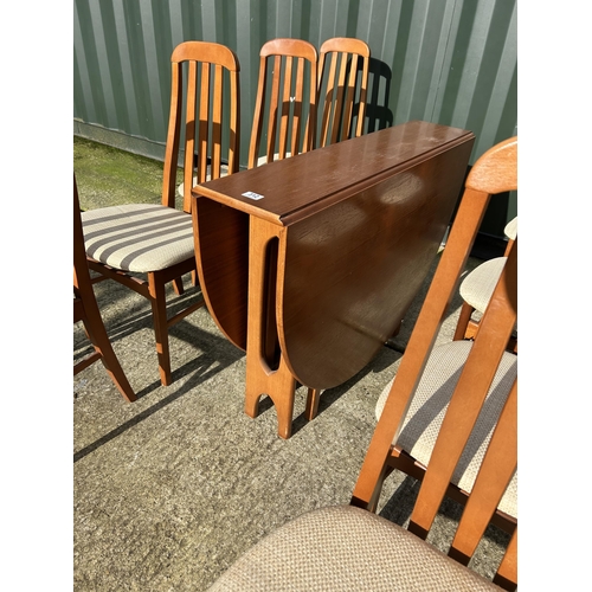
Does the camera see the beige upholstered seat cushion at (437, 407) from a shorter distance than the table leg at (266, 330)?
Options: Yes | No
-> Yes
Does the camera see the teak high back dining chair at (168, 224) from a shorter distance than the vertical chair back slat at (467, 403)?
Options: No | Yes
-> No
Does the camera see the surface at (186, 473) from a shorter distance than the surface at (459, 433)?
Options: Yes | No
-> No
